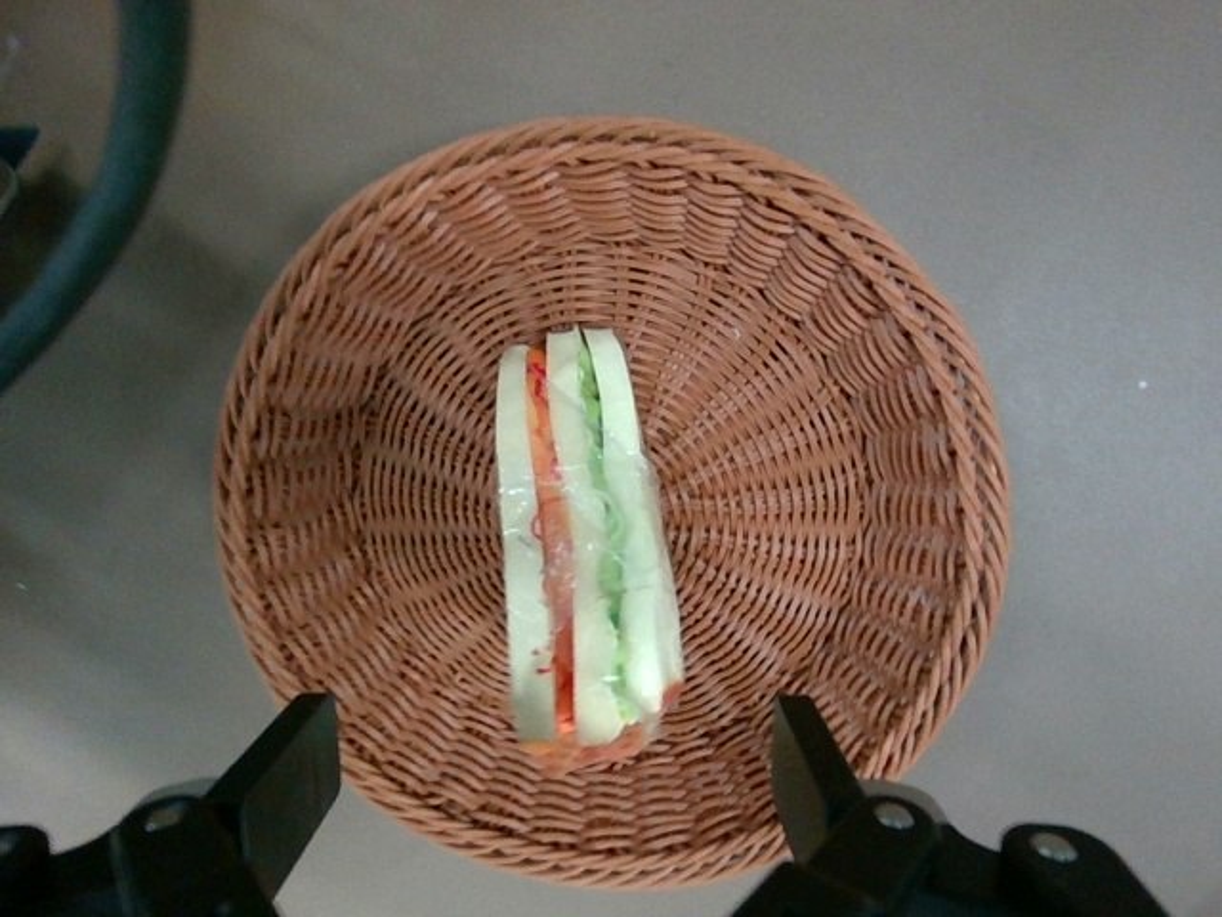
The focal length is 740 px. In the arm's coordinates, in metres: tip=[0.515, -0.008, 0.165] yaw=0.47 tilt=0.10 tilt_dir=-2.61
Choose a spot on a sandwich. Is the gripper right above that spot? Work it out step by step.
Sandwich: at (585, 554)
Spot straight below the gripper: (591, 618)
Offset right in the picture: about -0.004 m
Offset up in the picture: about 0.014 m
Picture right, in the arm's axes = (cos(yaw), sin(yaw)) = (cos(0.47), sin(0.47)) = (0.892, 0.453)
Picture up, in the arm's axes = (-sin(yaw), cos(yaw)) = (-0.453, 0.892)
Move = offset right * picture right + offset up * picture up = -0.004 * (0.892, 0.453) + 0.014 * (-0.453, 0.892) = (-0.010, 0.011) m
Target = tip + move = (0.515, -0.008) + (-0.010, 0.011) = (0.505, 0.003) m
Distance to move = sqrt((-0.010)^2 + 0.011^2) = 0.015 m
Lined up (within 0.02 m)? 0.015 < 0.02, so yes
